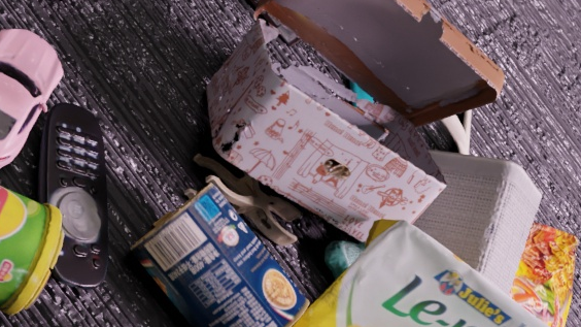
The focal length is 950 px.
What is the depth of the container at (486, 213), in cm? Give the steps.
Edge pixels: (510, 161), (473, 269)
Physical span ≈ 9.6 cm
Span in the image = √((510 - 473)² + (269 - 161)²) = 114 px
Distance from the camera = focal length × physical span / span in the image = 950 × 9.6 / 114 = 80.0 cm
